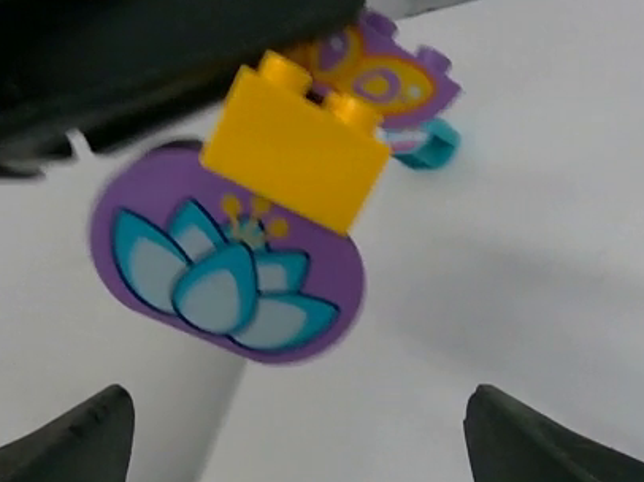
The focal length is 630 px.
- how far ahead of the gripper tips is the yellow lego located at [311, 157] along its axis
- Approx. 1.7 cm.
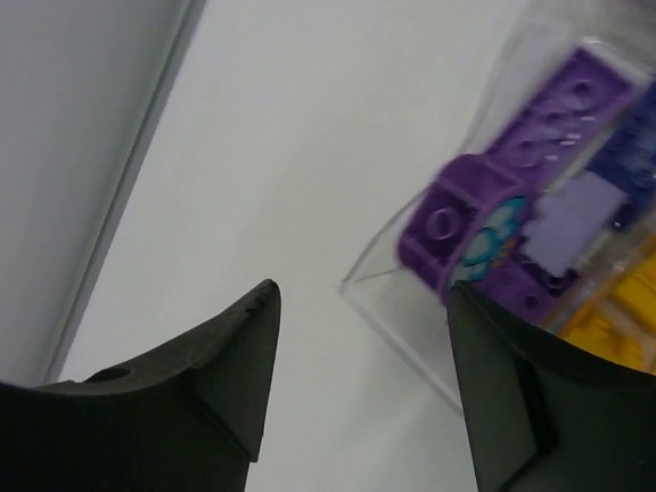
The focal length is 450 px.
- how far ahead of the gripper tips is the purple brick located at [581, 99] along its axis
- Approx. 8.4 cm.
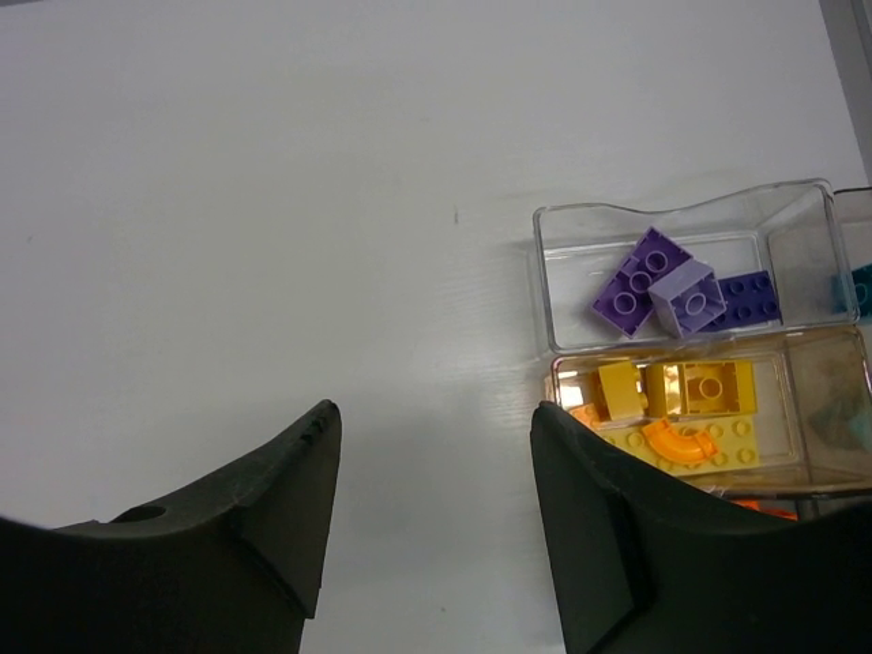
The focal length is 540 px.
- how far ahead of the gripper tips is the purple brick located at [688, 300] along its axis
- Approx. 12.7 cm.
